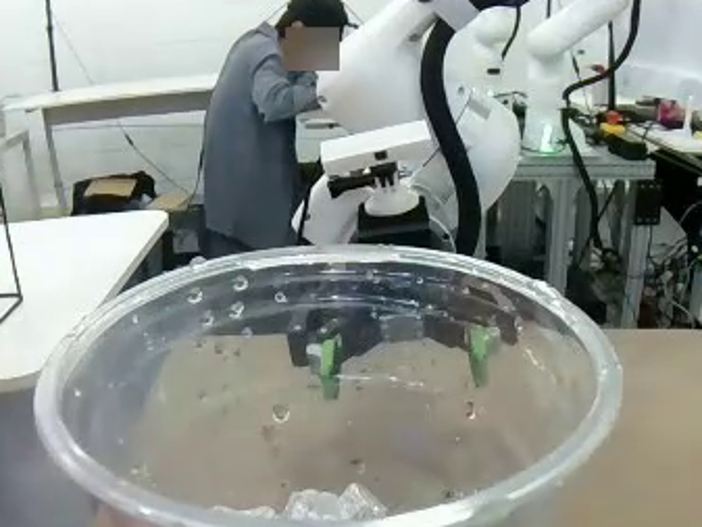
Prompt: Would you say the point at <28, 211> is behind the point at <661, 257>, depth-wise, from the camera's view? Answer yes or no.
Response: Yes.

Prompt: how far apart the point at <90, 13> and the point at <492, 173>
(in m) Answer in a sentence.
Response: The Euclidean distance from the point at <90, 13> to the point at <492, 173> measures 3.55 meters.

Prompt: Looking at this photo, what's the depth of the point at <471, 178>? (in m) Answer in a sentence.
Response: The distance between the lens and the point at <471, 178> is 0.59 meters.

